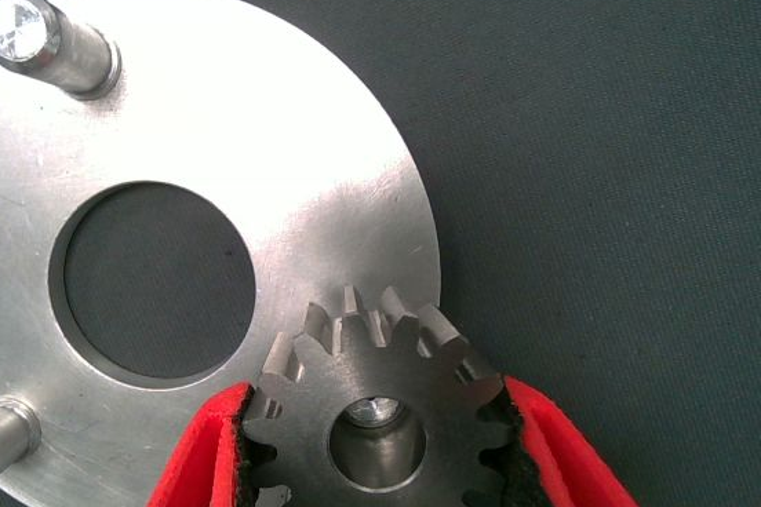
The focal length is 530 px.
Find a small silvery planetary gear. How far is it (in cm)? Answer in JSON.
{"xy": [377, 451], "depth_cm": 8.8}
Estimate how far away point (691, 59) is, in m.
0.121
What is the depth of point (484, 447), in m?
0.079
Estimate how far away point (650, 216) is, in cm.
12.7
